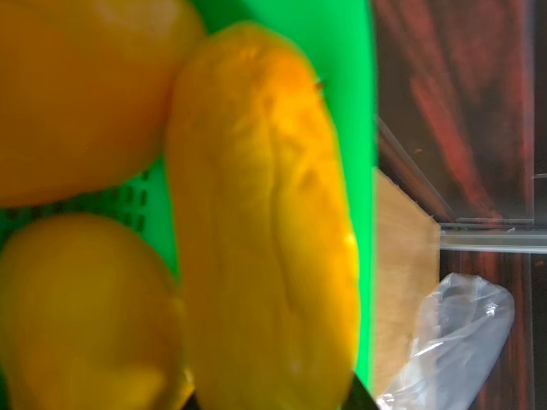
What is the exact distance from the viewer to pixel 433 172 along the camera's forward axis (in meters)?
0.33

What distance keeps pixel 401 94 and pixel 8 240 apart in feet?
0.75

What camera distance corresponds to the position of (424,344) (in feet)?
1.42

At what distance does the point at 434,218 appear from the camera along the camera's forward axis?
53.0cm

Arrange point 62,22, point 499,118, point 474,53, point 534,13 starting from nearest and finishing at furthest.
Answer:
point 62,22 < point 534,13 < point 474,53 < point 499,118

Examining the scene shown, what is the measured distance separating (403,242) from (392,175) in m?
0.12

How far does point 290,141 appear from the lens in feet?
0.23

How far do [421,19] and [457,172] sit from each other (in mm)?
213

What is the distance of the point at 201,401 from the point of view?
6.4 centimetres

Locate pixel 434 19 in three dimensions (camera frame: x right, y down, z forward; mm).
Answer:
(81, -87, 150)

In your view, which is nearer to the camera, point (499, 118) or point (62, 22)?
point (62, 22)

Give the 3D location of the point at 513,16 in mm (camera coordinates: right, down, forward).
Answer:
(113, -83, 140)

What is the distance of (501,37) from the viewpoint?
151mm

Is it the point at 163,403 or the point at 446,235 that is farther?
the point at 446,235

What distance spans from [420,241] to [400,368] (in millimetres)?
201

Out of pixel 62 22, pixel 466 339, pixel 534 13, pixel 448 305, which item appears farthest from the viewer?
pixel 448 305

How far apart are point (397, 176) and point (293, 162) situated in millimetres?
328

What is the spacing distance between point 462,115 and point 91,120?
0.24 metres

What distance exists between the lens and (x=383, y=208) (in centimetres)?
37.1

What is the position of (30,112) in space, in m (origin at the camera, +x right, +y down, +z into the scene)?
(-0.054, -0.019, 0.065)

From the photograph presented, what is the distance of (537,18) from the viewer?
138mm

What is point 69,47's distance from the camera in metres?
0.07

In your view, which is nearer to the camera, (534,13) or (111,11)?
(111,11)
